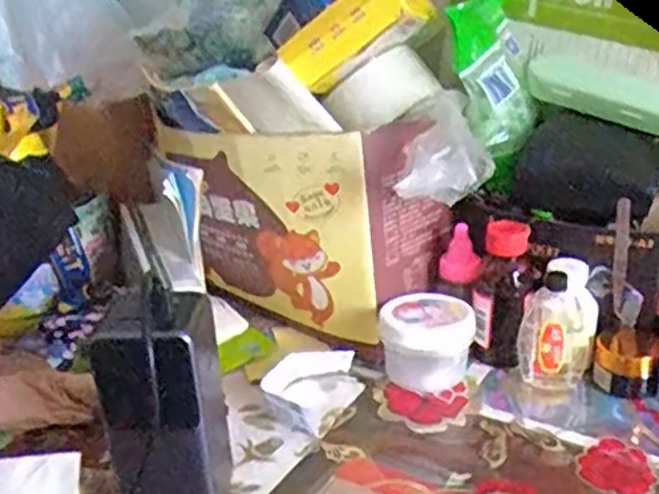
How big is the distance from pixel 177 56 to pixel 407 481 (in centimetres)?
35.1

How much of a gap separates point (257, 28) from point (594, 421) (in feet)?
1.187

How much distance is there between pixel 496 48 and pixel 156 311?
0.318 meters

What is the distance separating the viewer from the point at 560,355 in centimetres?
52.5

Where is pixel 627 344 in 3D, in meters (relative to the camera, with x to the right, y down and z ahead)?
(0.216, 0.071, 0.545)

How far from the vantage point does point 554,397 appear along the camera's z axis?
0.535 meters

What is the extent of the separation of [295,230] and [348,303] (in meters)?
0.066

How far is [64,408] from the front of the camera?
527mm

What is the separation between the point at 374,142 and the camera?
52.0cm

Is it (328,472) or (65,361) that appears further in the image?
(65,361)

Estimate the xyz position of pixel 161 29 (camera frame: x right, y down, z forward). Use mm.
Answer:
(-123, -160, 573)

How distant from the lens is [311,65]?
49.8 cm

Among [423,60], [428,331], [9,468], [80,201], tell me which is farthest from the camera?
[80,201]

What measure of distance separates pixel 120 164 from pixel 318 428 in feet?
1.009

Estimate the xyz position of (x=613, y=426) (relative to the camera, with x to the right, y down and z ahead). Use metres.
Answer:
(0.186, 0.118, 0.495)

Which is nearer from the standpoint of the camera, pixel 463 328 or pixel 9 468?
pixel 9 468

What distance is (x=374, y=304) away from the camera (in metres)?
0.555

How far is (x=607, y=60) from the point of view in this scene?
0.572 meters

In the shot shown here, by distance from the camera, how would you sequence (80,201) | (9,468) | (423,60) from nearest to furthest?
1. (9,468)
2. (423,60)
3. (80,201)

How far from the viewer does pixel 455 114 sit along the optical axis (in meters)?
0.473

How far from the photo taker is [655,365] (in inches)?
20.15

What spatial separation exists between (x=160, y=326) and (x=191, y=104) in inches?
7.69

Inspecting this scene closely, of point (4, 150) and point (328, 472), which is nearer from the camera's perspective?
point (328, 472)
